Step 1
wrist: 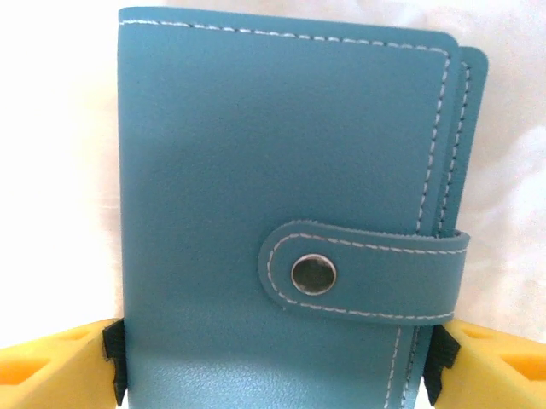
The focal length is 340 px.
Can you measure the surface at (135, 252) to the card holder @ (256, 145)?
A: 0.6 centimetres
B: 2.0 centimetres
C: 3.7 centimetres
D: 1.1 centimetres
C: 3.7 centimetres

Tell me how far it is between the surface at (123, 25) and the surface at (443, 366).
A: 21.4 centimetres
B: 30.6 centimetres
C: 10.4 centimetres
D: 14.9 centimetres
C: 10.4 centimetres

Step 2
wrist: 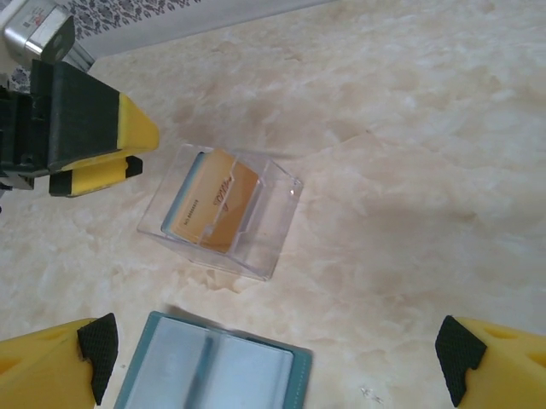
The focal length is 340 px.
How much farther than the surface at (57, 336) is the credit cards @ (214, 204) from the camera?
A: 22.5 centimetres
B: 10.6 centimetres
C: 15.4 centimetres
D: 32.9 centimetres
A: 22.5 centimetres

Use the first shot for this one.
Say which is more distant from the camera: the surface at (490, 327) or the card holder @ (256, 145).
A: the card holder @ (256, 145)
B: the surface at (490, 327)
B: the surface at (490, 327)

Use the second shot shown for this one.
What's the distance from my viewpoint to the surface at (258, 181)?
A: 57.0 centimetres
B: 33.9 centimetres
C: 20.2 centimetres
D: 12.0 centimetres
B: 33.9 centimetres

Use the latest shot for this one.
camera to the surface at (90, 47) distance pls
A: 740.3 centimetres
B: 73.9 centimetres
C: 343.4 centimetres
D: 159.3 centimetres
B: 73.9 centimetres

